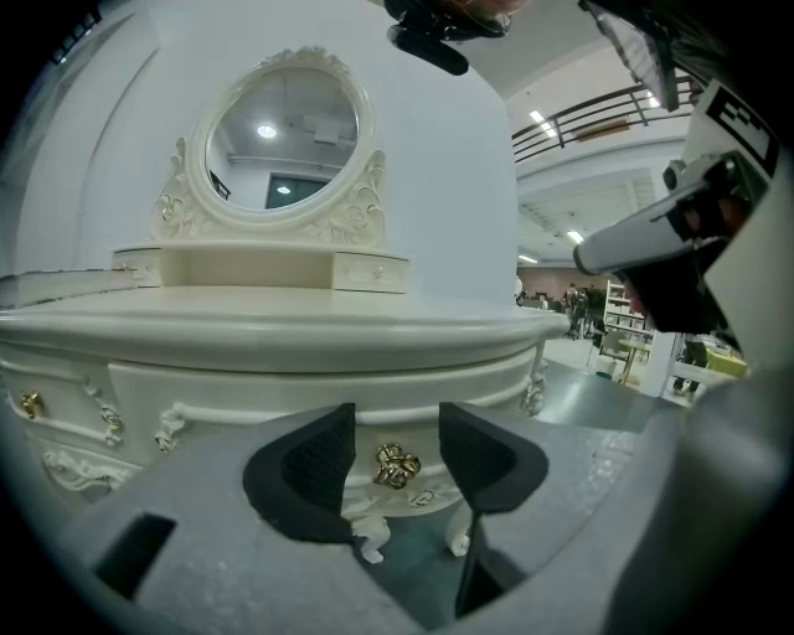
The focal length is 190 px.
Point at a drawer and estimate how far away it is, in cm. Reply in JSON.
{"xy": [356, 272], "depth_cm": 37.9}
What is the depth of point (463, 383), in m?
0.11
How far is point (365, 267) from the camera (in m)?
0.38
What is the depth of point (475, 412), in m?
0.08
